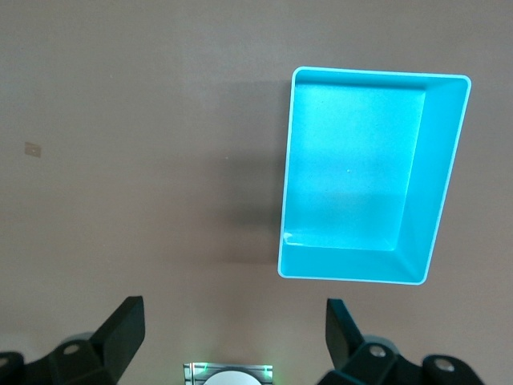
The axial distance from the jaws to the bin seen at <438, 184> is 0.31 m.
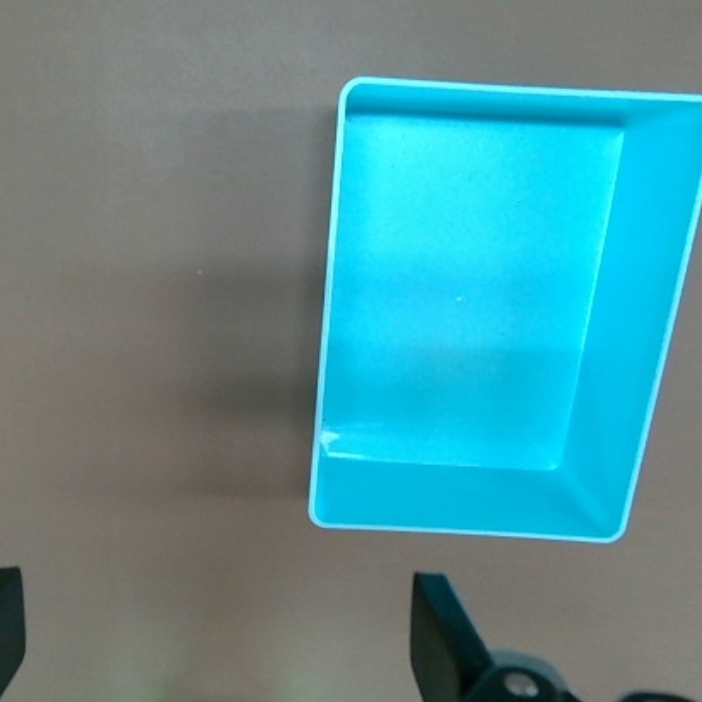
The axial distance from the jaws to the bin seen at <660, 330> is 0.30 m.
